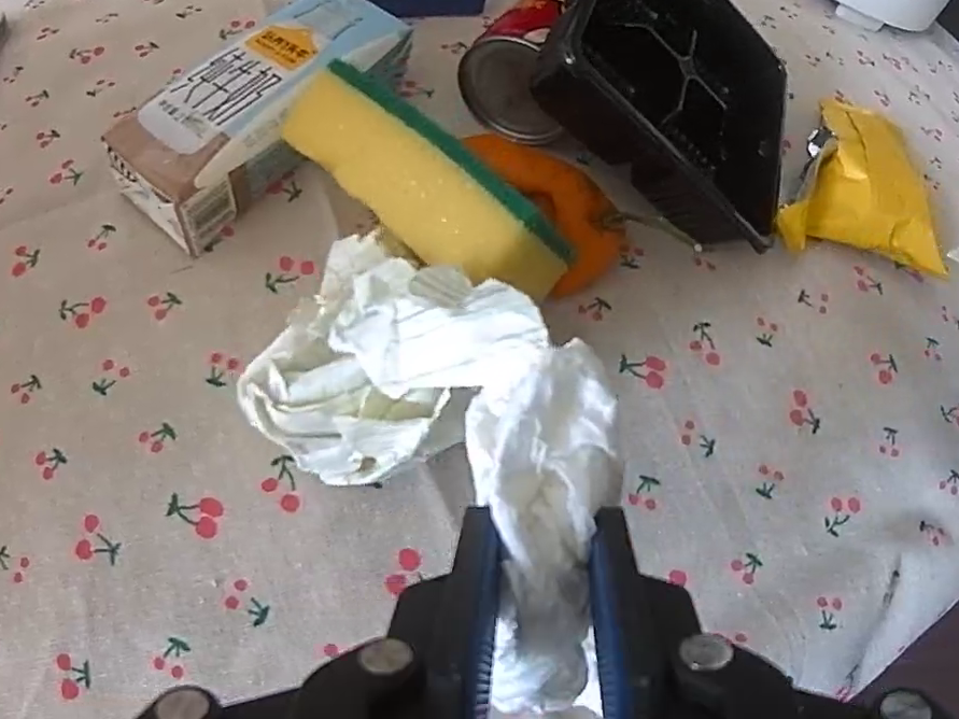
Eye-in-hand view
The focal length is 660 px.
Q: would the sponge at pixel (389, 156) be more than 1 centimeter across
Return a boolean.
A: true
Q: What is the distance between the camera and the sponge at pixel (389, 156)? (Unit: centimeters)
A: The camera is 17.0 centimeters from the sponge at pixel (389, 156).
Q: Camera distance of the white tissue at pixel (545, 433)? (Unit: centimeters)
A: Estimated at 11.9 centimeters.
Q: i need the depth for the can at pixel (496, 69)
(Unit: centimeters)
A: I'd estimate 24.0 centimeters.
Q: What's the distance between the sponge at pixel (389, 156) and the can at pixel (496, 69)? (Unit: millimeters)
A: That's roughly 94 millimeters.
